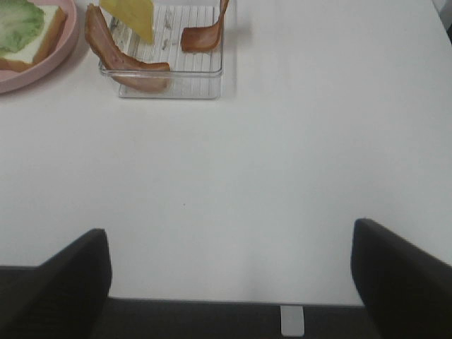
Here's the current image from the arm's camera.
Does a rightward nudge carry the yellow cheese slice at (x=135, y=13) away from the centre or toward the centre of the image?
Options: toward the centre | away from the centre
toward the centre
If this photo were mirrored left to right, would the bacon strip at (x=97, y=35) end up on the right half?
Options: yes | no
yes
